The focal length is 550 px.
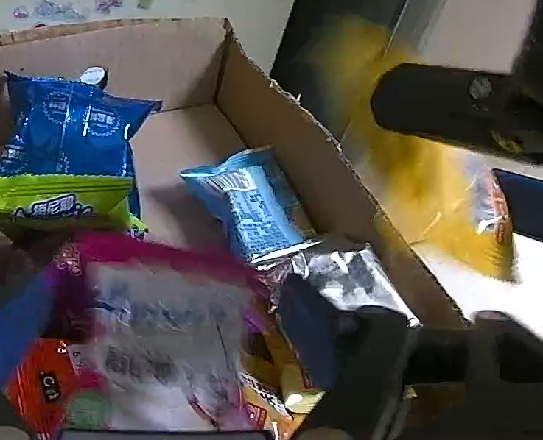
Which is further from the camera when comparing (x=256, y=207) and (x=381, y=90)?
(x=256, y=207)

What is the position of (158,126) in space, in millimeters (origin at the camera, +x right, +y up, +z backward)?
(-74, 61, -352)

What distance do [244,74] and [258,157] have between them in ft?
0.188

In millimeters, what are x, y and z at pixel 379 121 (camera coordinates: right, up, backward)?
(25, 22, -124)

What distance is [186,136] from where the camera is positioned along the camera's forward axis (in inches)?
13.93

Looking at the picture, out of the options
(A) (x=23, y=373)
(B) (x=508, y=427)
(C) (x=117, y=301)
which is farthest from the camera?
(A) (x=23, y=373)

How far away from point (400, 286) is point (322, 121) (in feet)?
1.132

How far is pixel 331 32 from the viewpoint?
54.5 centimetres

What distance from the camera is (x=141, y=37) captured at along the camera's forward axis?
1.022 ft

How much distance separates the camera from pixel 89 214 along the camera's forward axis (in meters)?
0.204

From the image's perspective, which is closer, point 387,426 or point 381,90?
point 387,426

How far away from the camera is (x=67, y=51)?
288 mm

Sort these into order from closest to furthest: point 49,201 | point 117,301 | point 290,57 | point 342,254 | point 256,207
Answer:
1. point 117,301
2. point 49,201
3. point 342,254
4. point 256,207
5. point 290,57

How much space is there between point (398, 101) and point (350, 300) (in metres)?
0.150

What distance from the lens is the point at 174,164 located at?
336mm

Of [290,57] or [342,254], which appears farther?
[290,57]

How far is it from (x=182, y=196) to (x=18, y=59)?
125 millimetres

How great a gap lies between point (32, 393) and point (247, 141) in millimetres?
237

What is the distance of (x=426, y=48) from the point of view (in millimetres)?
430

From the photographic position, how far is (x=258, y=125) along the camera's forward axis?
0.351 m

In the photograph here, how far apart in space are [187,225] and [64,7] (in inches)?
7.96

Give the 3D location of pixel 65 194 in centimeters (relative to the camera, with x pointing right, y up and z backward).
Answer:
(-7.9, 0.9, -20.1)

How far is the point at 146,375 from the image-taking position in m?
0.139
